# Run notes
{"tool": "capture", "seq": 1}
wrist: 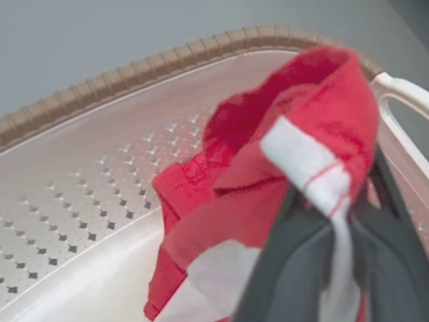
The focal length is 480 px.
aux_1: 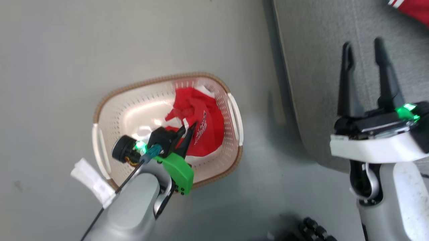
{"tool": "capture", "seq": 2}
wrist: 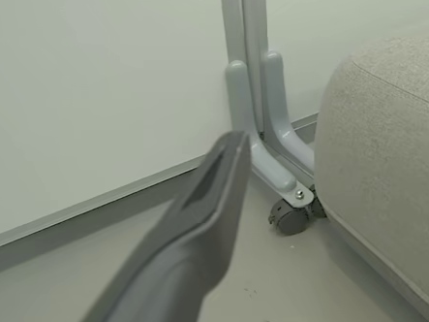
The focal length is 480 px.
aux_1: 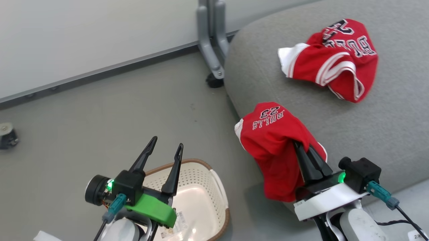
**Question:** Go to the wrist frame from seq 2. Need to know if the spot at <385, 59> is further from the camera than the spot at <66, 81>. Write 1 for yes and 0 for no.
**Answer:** 0

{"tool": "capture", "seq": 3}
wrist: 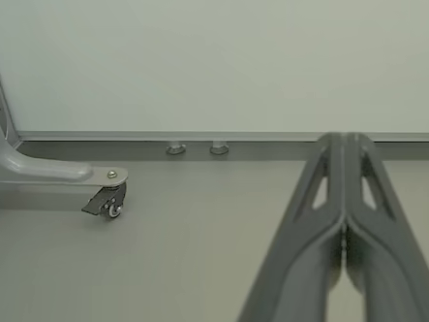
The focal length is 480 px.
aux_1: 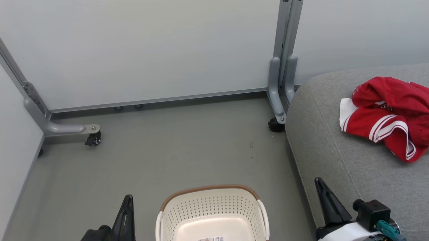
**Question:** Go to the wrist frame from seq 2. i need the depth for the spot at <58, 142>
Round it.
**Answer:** 73 cm

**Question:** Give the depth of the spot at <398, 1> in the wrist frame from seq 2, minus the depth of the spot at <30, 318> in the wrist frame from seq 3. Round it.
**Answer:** 18 cm

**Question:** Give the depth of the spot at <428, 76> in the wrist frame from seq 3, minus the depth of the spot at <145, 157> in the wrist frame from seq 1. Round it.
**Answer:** 53 cm

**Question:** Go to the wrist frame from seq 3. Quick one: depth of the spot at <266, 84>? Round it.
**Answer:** 84 cm

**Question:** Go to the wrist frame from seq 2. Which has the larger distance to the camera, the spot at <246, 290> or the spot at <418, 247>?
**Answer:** The spot at <246, 290>

